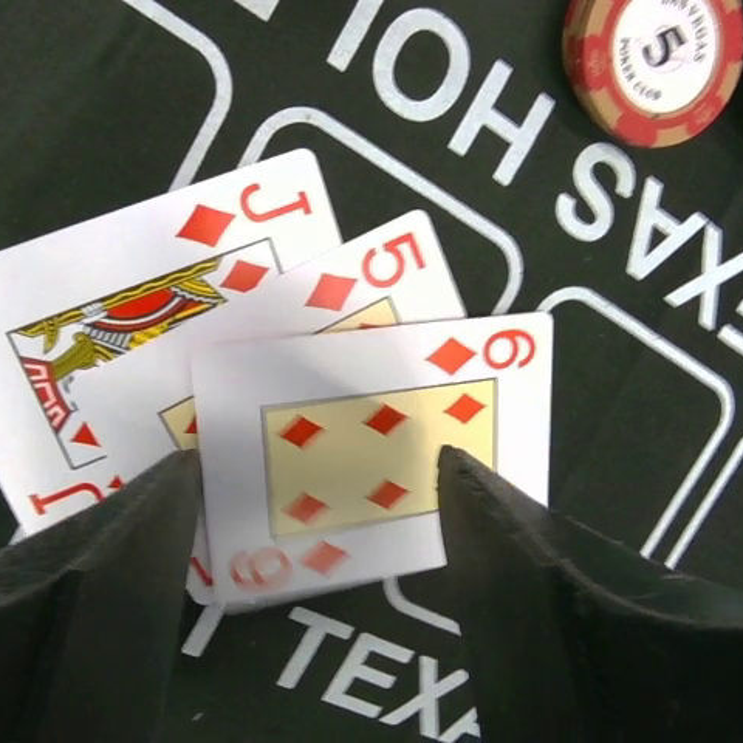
Q: How far past the fingertips, in the pointing direction, is the playing card located at (x=330, y=410) in inches?
A: 0.7
Q: How far is the playing card located at (x=330, y=410) displaced sideways from the gripper fingers in inches? Count right as positive.
A: 0.2
